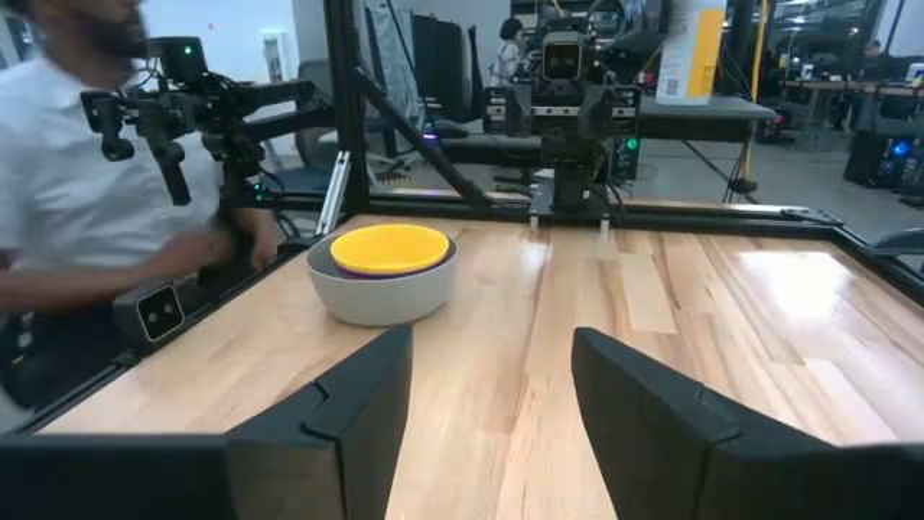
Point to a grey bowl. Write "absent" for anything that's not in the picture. (378,293)
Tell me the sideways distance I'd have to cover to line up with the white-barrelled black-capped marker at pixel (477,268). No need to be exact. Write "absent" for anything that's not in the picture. absent
